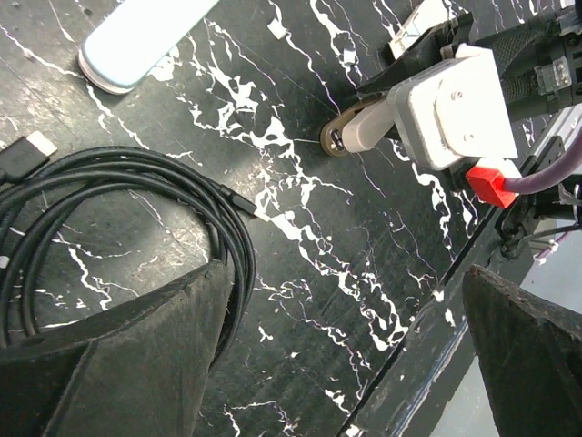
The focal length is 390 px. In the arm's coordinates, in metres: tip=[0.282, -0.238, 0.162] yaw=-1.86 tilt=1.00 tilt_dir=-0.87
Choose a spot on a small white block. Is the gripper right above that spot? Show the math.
Small white block: pixel (275, 27)
Going straight down, the gripper lands at: (202, 231)
Error right in the image ≈ 0.057 m
Error up in the image ≈ 0.143 m
Image right, in the arm's axes = (cos(yaw), sin(yaw)) = (cos(-1.86), sin(-1.86)) = (-0.285, -0.958)
Image up, in the arm's axes = (-sin(yaw), cos(yaw)) = (0.958, -0.285)
Move = error right × image right + error up × image up = 0.057 × (-0.285, -0.958) + 0.143 × (0.958, -0.285) = (0.121, -0.095) m
Goal = tip + move = (0.282, -0.238) + (0.121, -0.095) = (0.403, -0.333) m
Distance to move = √(0.121² + (-0.095)²) = 0.154 m
Lined up (within 0.02 m)? 0.154 ≥ 0.02, so no
